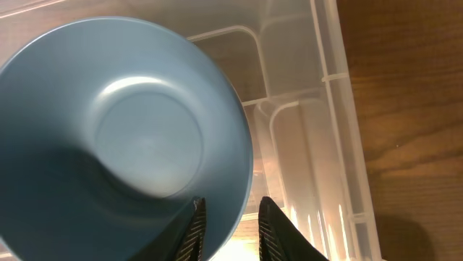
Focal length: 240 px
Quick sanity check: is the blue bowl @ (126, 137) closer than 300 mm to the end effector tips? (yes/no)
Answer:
yes
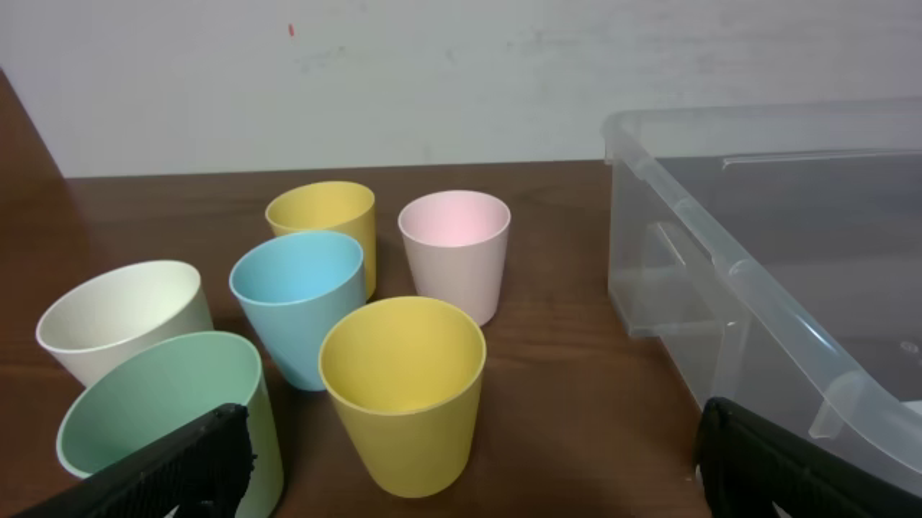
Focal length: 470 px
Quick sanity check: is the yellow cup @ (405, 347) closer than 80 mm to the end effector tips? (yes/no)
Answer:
no
